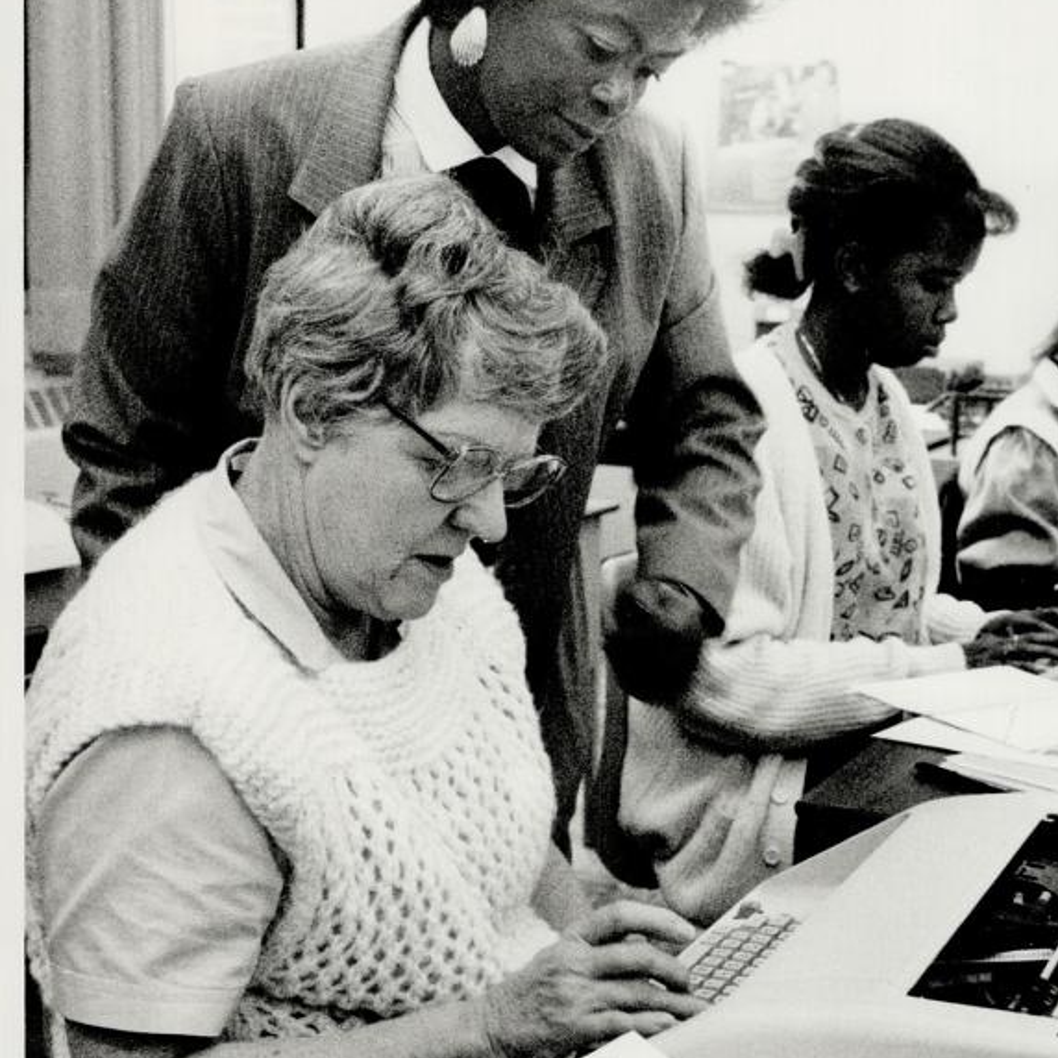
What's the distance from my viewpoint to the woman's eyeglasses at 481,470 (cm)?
About 137.1 cm
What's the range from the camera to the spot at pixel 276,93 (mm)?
About 1429 mm
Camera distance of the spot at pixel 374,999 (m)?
About 1.378 m
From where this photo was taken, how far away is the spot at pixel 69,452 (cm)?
About 140.5 cm
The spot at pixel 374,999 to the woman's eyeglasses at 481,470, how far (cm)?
About 26.1 cm
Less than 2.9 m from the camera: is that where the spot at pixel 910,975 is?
Yep
